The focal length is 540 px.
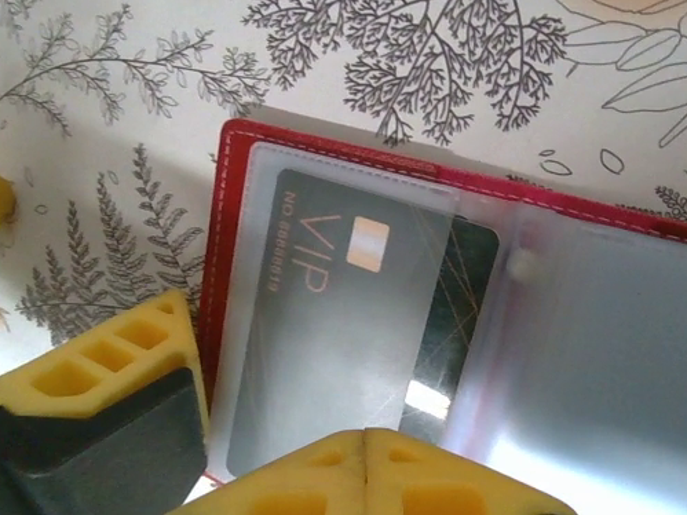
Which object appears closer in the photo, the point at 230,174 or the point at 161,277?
the point at 230,174

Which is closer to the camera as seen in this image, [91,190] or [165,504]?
[165,504]

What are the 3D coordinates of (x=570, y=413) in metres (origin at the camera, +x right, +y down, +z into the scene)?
(0.047, 0.032, 0.110)

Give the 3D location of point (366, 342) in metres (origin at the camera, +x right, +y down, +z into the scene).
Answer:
(0.006, 0.020, 0.127)

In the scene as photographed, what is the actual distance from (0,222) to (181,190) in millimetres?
85

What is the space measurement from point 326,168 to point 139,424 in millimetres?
67

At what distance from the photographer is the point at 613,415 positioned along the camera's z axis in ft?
0.348

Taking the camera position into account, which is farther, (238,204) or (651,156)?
(238,204)

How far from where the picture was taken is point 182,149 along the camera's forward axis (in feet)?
0.503

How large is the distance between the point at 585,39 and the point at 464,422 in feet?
0.274

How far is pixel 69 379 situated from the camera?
113 millimetres

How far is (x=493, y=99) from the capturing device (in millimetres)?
111

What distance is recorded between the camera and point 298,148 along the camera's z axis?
12.9 cm

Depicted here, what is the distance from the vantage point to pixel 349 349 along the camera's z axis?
130 mm

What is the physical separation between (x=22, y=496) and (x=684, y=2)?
146mm

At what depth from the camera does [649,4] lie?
0.314 feet

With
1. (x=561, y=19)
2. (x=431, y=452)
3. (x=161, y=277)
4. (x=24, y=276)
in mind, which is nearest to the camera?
(x=431, y=452)

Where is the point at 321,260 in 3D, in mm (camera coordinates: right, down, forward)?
(-5, 1, 127)

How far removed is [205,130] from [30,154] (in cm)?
8.0

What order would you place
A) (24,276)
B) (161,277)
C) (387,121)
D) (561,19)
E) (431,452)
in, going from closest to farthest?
1. (431,452)
2. (561,19)
3. (387,121)
4. (161,277)
5. (24,276)

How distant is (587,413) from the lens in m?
0.108

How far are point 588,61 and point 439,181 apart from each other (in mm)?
37

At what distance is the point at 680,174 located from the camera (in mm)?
97
